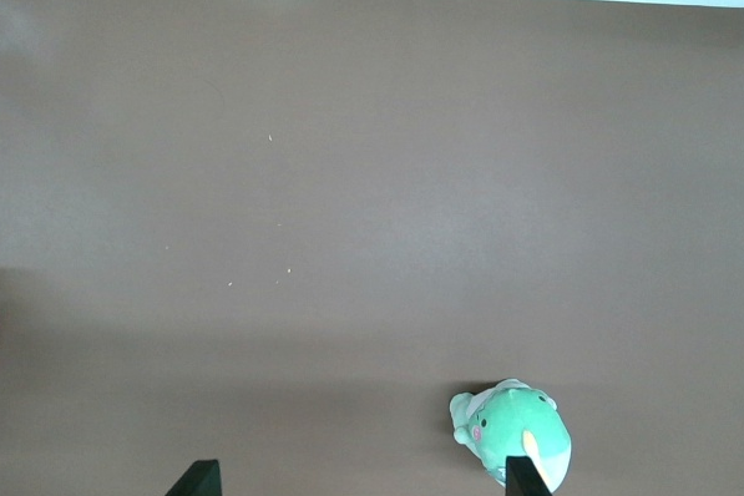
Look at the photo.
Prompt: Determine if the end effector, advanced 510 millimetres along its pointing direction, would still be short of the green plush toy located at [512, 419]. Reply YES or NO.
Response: NO

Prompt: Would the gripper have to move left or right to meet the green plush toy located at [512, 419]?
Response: right

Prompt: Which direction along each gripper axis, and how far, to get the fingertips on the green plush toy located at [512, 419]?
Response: right 134 millimetres; down 110 millimetres; forward 319 millimetres

